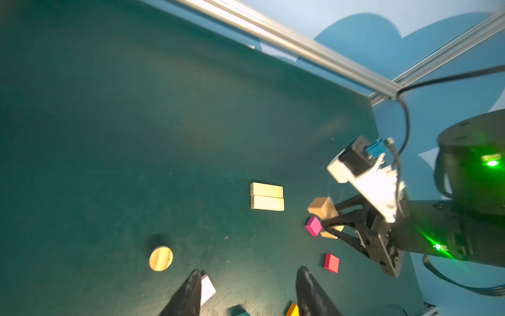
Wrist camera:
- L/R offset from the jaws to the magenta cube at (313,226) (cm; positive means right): +15.2
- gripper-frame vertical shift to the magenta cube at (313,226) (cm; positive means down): +19.6
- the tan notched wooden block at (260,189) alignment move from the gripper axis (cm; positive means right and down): [+2.8, +10.6]
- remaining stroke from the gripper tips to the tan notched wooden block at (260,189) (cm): 25.8
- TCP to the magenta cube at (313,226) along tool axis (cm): 25.2
